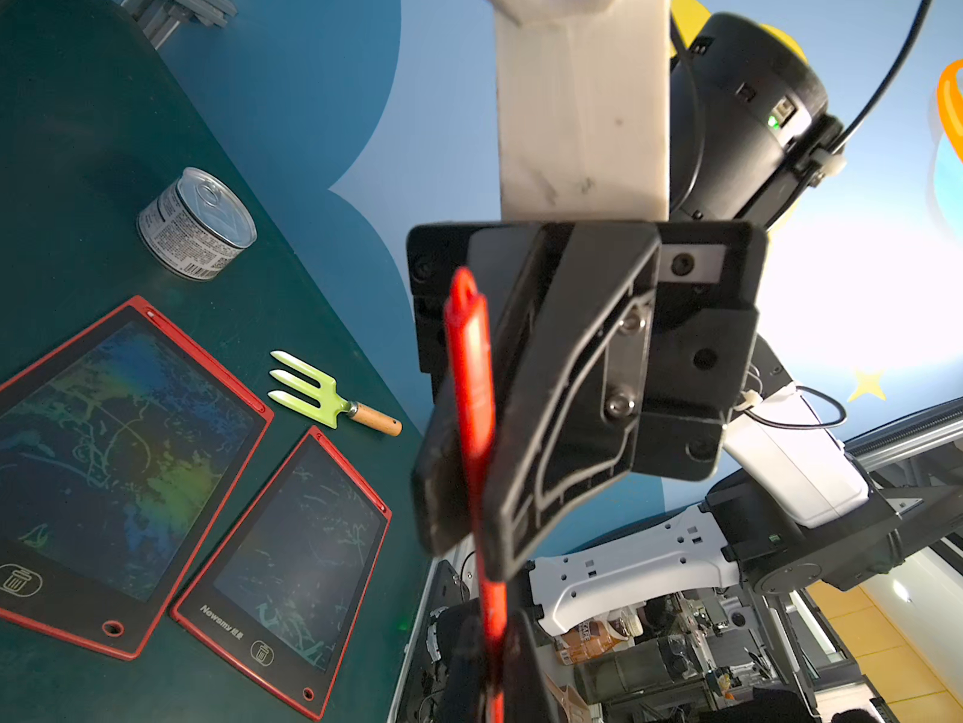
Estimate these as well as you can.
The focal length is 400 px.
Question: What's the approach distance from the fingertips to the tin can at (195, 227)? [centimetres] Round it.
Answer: approx. 31 cm

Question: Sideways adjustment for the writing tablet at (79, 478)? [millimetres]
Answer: left: 256 mm

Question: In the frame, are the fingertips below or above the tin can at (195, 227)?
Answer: below

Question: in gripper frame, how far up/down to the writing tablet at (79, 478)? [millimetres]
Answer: down: 68 mm

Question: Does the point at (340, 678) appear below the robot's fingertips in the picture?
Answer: yes

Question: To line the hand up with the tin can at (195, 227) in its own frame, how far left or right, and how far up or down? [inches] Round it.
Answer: left: 10 in, then up: 2 in

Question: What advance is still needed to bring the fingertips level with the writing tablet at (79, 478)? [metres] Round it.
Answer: approx. 0.14 m

